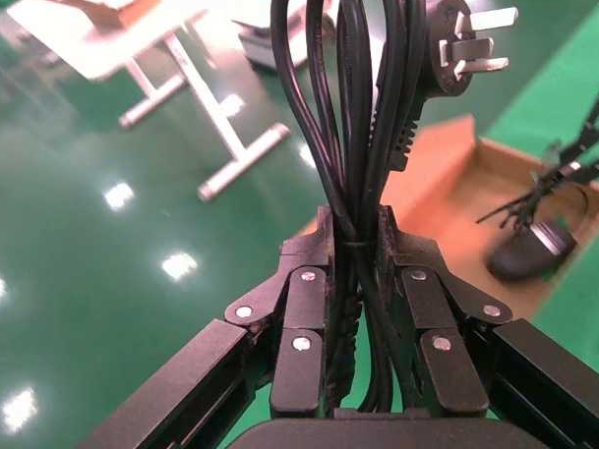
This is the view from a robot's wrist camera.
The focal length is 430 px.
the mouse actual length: 10 cm
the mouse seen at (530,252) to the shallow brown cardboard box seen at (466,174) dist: 16 cm
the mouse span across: 5 cm
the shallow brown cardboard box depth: 59 cm
